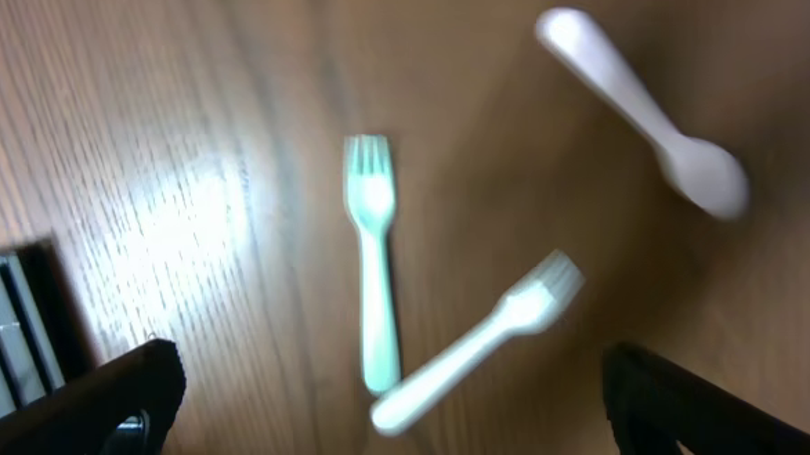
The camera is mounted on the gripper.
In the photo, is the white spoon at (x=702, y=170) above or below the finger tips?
above
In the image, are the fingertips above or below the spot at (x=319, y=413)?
above
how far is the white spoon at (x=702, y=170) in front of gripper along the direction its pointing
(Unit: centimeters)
18.0 cm
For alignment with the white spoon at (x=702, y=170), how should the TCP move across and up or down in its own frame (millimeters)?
192 mm right and 26 mm down
